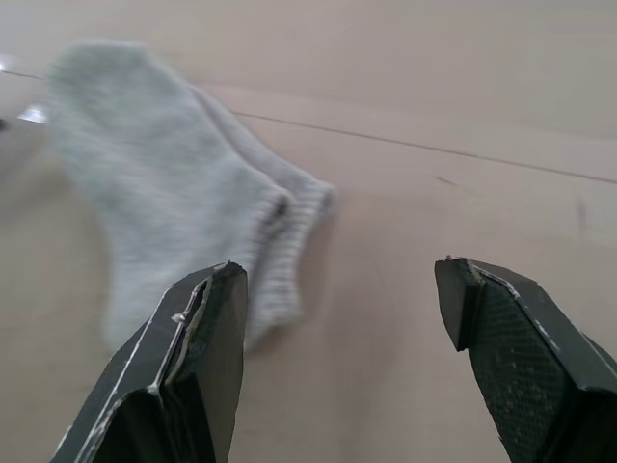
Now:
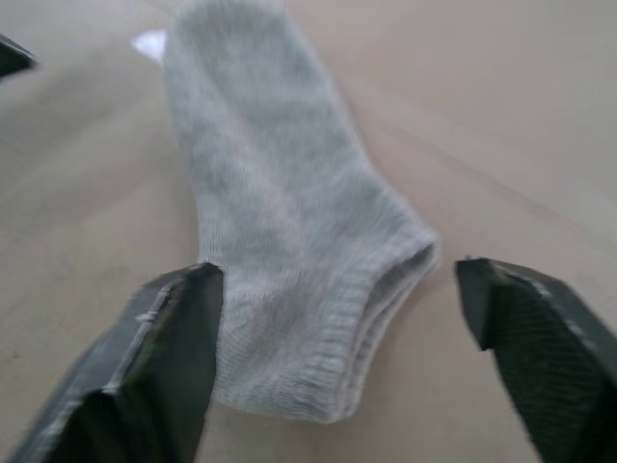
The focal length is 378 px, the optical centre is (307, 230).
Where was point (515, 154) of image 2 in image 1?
[389, 112]
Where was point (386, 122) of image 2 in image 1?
[283, 119]
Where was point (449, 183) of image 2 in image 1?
[344, 148]
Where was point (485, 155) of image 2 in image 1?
[366, 119]
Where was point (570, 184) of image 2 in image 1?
[434, 121]
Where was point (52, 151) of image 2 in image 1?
out of view
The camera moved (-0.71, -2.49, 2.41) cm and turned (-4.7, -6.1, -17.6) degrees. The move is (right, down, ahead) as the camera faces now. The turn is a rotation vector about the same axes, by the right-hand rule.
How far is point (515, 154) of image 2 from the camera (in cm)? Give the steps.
In image 1: (389, 112)
Lens distortion: small
With the camera's turn undone = (389, 112) rotated by (4.7, 6.1, 17.6) degrees = (474, 112)
Shift in y = 112 - 154 = -42 px
Pixels from centre = 112 - 230 = -118 px
Depth = (focal length · move down - pixels from centre · move ahead) / shift = (378 · (-2.49) - (-118) · 2.41) / (-42) = (-941.22 - (-284.38)) / (-42) = -656.84 / (-42) = 15.6 cm
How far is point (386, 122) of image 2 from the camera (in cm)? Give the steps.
In image 1: (283, 119)
Lens distortion: small
With the camera's turn undone = (283, 119) rotated by (4.7, 6.1, 17.6) degrees = (363, 88)
Shift in y = 88 - 122 = -34 px
Pixels from centre = 88 - 230 = -142 px
Depth = (focal length · move down - pixels from centre · move ahead) / shift = (378 · (-2.49) - (-142) · 2.41) / (-34) = (-941.22 - (-342.22)) / (-34) = -599 / (-34) = 17.6 cm
